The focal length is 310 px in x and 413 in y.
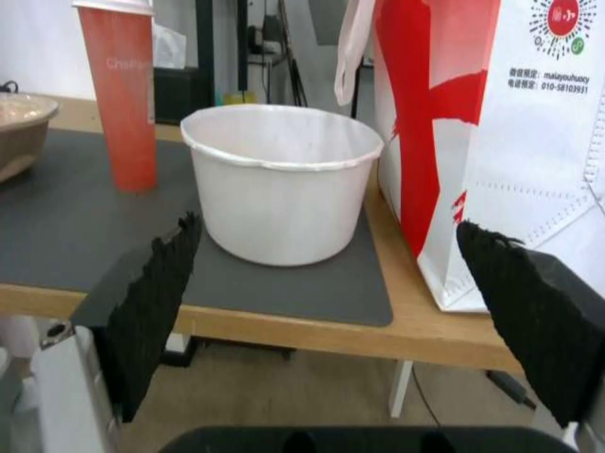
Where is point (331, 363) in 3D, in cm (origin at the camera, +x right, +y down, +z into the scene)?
(12.8, 45.3, 133.4)

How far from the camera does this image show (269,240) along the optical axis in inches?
12.13

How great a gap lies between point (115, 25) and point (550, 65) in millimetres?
427

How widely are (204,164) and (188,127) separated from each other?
2.94 inches

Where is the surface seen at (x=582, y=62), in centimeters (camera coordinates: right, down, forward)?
(19.2, -8.4, 20.8)

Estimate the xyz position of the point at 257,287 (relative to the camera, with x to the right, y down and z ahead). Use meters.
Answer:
(-0.045, 0.046, 0.304)

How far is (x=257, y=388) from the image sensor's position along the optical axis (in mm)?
1211

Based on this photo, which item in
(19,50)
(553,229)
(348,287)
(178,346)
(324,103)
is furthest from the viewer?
(324,103)

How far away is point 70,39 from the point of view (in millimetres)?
839

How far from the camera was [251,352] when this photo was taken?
133.3 centimetres

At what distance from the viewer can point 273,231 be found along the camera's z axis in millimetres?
304

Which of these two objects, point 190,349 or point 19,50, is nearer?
point 19,50

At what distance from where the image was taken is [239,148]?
44.4 cm

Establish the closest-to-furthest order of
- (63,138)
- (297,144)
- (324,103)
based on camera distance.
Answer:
(297,144) → (63,138) → (324,103)

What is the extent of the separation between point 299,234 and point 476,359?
183mm

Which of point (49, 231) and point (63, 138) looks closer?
point (49, 231)

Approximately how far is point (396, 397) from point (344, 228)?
1013mm

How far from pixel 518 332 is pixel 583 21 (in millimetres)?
205

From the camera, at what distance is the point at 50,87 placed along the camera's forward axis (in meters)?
0.880

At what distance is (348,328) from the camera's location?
0.898 feet

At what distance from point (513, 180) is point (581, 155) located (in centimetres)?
4.7

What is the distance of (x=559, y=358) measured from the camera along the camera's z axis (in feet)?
0.258
